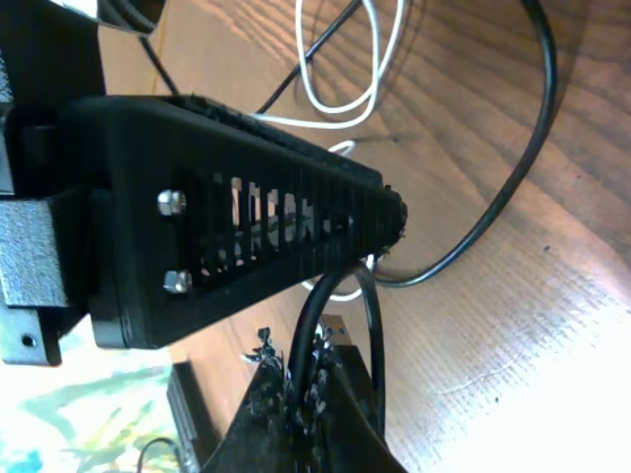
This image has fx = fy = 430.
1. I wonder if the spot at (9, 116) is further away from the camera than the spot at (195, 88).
nope
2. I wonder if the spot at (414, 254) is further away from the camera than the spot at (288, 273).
yep
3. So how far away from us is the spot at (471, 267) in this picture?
From where the picture was taken, the spot at (471, 267) is about 20.9 centimeters away.
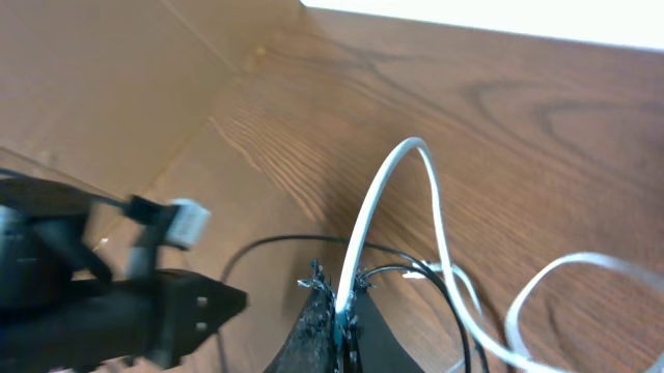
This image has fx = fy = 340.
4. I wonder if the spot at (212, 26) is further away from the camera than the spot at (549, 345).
yep
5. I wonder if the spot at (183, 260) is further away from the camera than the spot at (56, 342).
yep
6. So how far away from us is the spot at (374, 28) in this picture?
From where the picture was taken, the spot at (374, 28) is about 58.6 centimeters away.
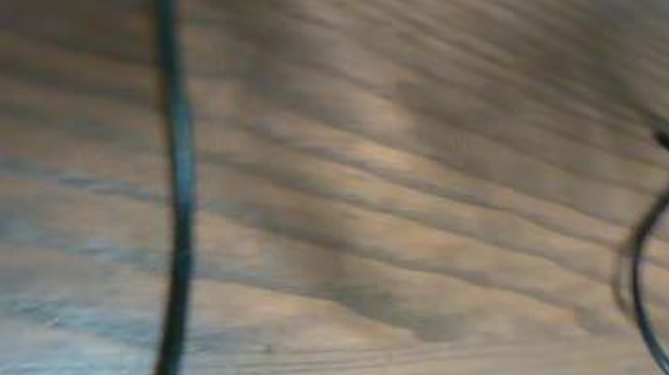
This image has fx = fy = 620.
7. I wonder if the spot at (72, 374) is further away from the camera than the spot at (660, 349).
nope
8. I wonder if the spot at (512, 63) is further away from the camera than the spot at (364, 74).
yep
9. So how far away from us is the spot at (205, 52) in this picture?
From where the picture was taken, the spot at (205, 52) is about 15.5 centimeters away.
